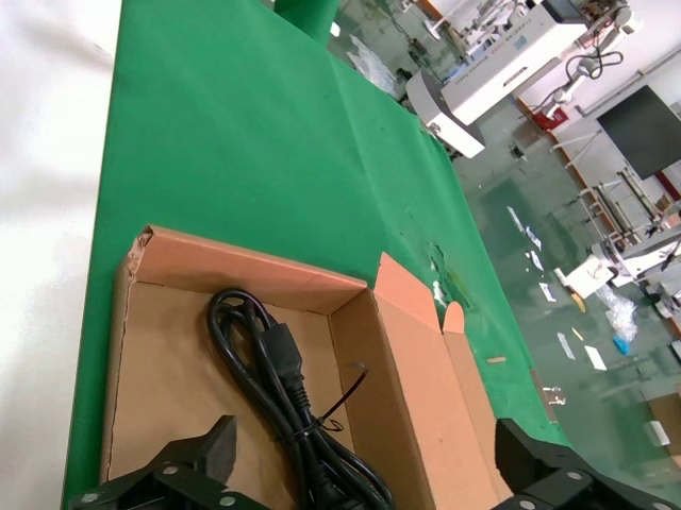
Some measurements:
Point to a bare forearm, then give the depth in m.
I don't see a bare forearm.
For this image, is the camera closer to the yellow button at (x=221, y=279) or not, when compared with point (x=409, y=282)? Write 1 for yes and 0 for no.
I can't answer that: there isn't a yellow button in the photo.
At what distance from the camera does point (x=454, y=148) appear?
approximately 2.94 metres
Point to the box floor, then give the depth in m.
(x=161, y=362), 0.24 metres
